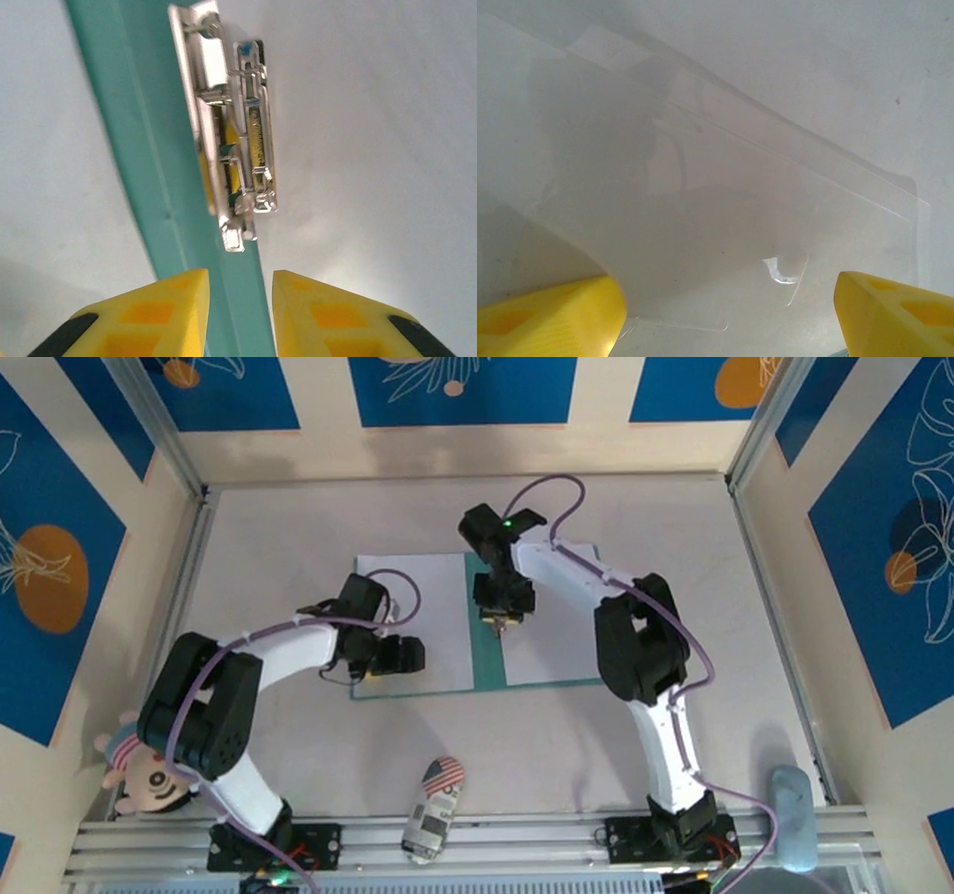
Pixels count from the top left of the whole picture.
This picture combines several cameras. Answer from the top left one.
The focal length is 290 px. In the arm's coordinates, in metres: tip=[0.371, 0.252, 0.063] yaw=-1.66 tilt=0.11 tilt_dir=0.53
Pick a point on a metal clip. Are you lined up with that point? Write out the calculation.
Metal clip: at (231, 133)
Spot straight below the gripper: (246, 220)
Error right in the picture ≈ -0.006 m
Error up in the picture ≈ 0.039 m
Picture right, in the arm's axes = (cos(yaw), sin(yaw)) = (cos(-1.66), sin(-1.66)) = (-0.089, -0.996)
Picture up, in the arm's axes = (-sin(yaw), cos(yaw)) = (0.996, -0.089)
Move = error right · picture right + error up · picture up = -0.006 · (-0.089, -0.996) + 0.039 · (0.996, -0.089) = (0.039, 0.003) m
New position = tip + move = (0.371, 0.252) + (0.039, 0.003) = (0.410, 0.255) m
Length of the move = √(0.039² + 0.003²) = 0.039 m
Lined up (within 0.02 m)? 0.039 ≥ 0.02, so no
